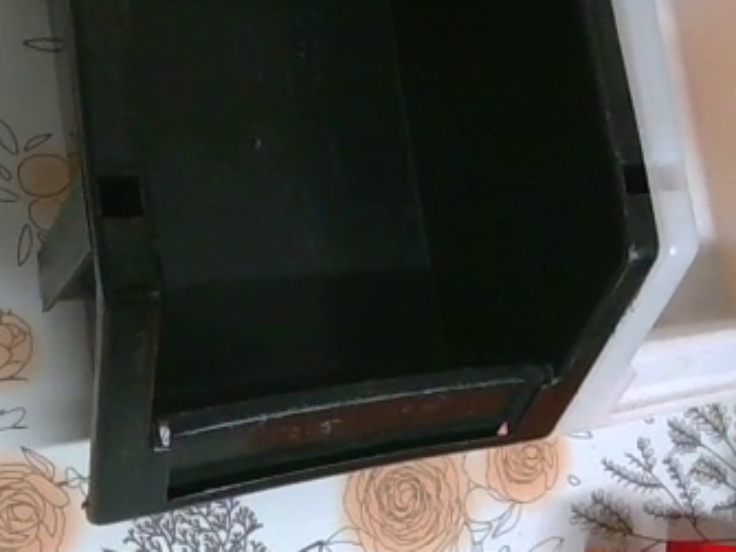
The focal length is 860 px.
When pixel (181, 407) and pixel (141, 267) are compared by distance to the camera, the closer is pixel (141, 267).
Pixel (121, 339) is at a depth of 14.0 cm.
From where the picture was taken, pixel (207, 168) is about 22.7 cm away.
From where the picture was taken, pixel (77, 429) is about 20.2 cm away.
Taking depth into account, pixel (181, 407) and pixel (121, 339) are 7.3 cm apart.
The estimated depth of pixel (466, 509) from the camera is 24.6 cm.
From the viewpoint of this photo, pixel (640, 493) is 27.7 cm away.
